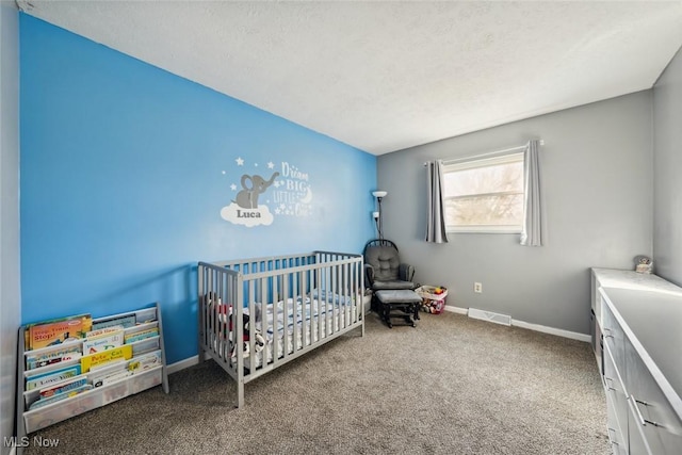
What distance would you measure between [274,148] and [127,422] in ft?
7.75

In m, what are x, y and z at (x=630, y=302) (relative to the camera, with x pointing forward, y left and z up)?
(1.25, -1.49, -0.38)

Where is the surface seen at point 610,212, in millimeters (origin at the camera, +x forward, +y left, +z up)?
(2285, -2544, 141)

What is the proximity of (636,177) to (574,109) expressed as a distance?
0.84 m

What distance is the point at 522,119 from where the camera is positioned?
2725 millimetres

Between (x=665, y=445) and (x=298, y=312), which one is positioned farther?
(x=298, y=312)

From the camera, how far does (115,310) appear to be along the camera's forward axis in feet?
5.46

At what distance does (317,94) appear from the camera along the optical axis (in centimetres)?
221

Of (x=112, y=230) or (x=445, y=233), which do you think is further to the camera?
(x=445, y=233)

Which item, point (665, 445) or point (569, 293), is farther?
point (569, 293)

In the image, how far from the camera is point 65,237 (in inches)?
58.9

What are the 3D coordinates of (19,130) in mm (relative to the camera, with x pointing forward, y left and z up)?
(1379, 1833, 553)

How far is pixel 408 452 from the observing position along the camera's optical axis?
1.23 meters

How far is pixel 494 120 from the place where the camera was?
2.75 m

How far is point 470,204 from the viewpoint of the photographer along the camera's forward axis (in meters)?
3.22

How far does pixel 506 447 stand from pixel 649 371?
945 millimetres

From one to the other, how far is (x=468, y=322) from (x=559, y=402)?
1.33m

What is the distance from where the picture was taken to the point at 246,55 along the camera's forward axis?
1.71 metres

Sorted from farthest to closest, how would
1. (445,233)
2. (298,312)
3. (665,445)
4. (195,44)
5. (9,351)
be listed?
(445,233) > (298,312) > (195,44) > (9,351) > (665,445)

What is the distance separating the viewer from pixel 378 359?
209 centimetres

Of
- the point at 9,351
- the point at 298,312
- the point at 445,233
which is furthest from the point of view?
the point at 445,233

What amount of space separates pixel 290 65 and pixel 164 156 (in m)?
1.19

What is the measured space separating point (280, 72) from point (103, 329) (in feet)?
7.08
